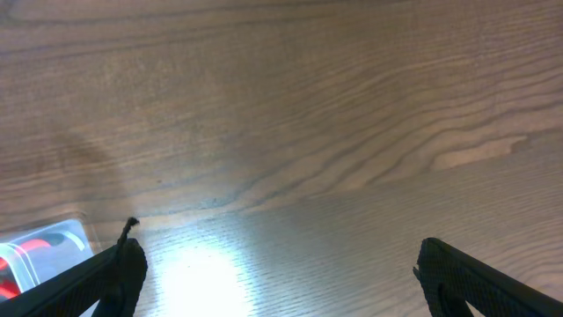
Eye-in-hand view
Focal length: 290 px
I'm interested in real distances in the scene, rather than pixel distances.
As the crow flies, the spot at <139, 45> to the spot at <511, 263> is 19.6 in.
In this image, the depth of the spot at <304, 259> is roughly 12.8 in.
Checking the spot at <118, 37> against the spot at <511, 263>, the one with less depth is the spot at <118, 37>.
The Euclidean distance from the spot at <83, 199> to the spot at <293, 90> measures 9.9 in.
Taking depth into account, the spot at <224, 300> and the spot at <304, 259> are 4.0 in apart.
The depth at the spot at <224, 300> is 12.7 in.
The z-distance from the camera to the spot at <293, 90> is 12.0 in.
